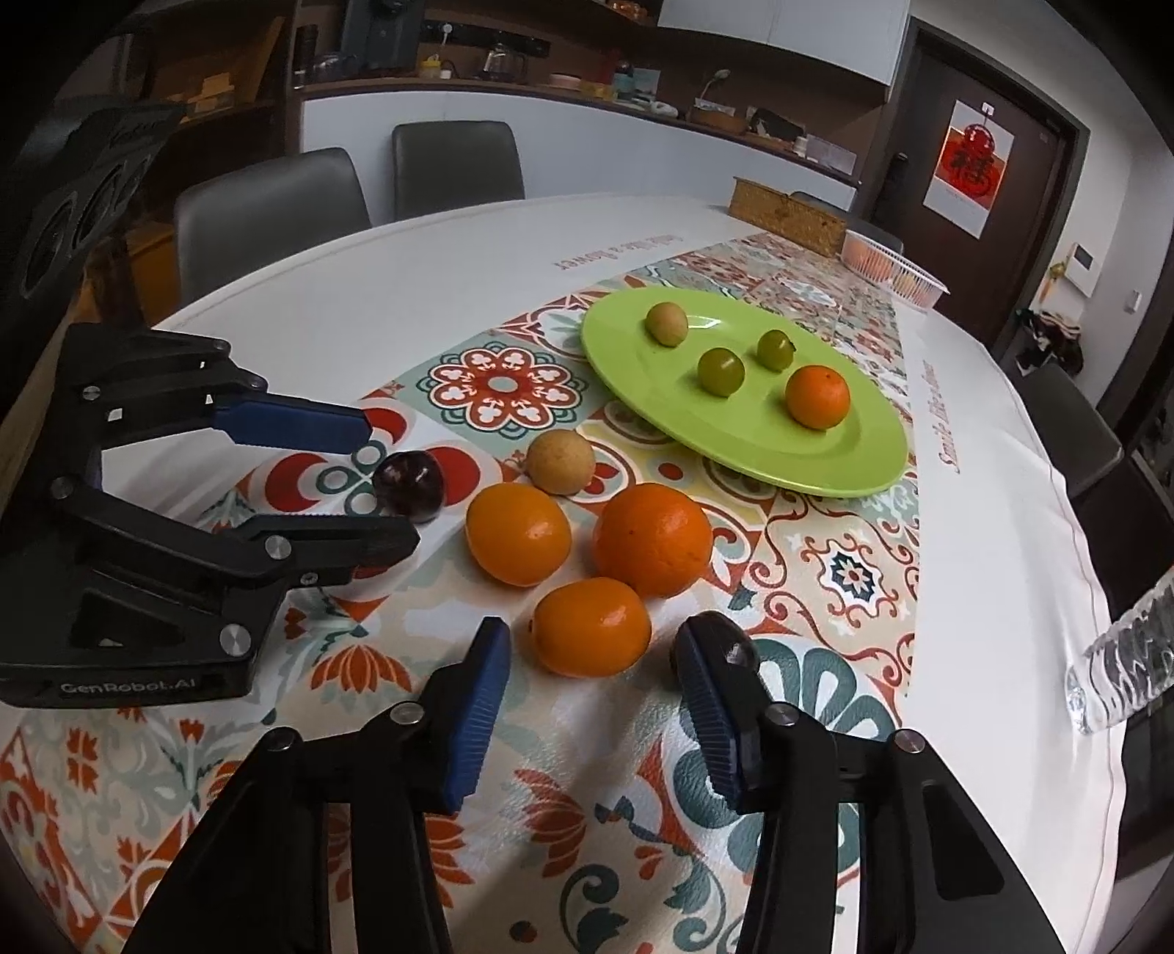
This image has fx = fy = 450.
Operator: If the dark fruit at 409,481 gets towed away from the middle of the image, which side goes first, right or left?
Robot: left
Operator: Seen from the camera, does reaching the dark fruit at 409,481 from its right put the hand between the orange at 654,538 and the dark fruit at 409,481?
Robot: yes
